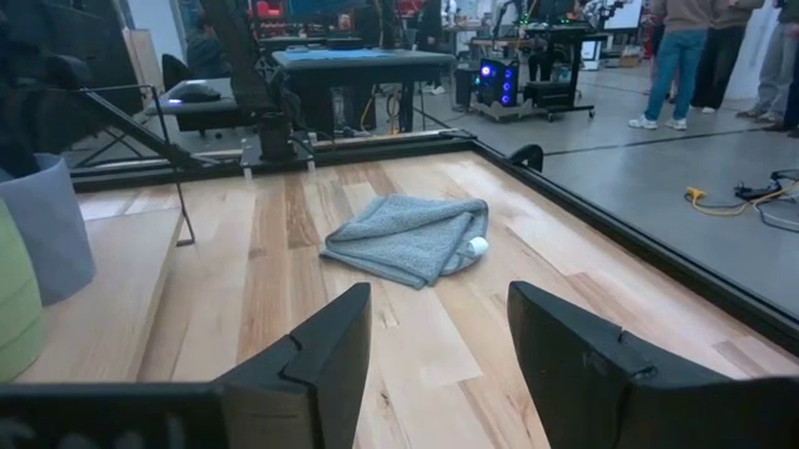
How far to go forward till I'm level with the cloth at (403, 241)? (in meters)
0.320 m
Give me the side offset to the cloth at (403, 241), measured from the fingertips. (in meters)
0.008 m left
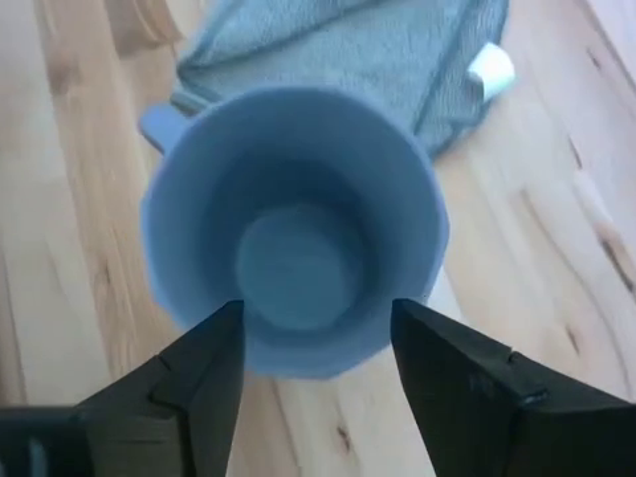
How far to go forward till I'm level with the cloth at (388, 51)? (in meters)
0.155 m
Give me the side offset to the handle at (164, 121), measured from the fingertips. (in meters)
0.050 m left
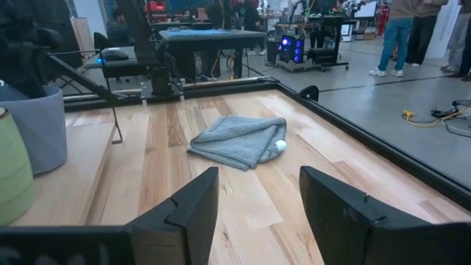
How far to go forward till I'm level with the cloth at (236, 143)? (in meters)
0.318 m
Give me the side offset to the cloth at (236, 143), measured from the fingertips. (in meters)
0.010 m left
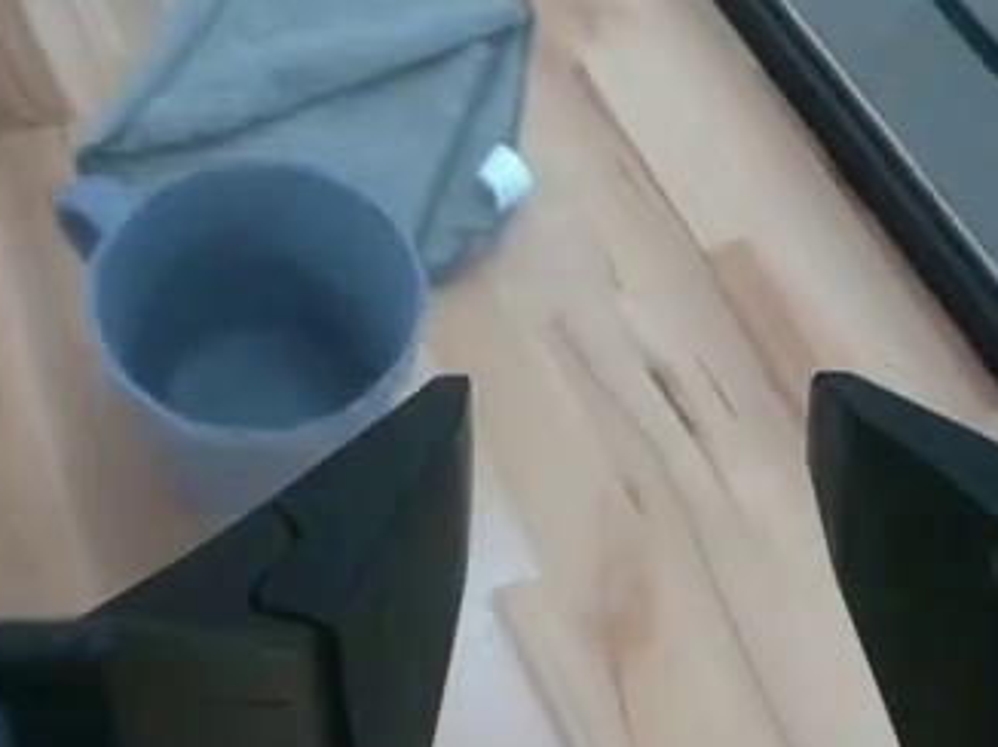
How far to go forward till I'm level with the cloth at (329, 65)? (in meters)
0.317 m
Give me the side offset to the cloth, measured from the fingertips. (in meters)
0.101 m left
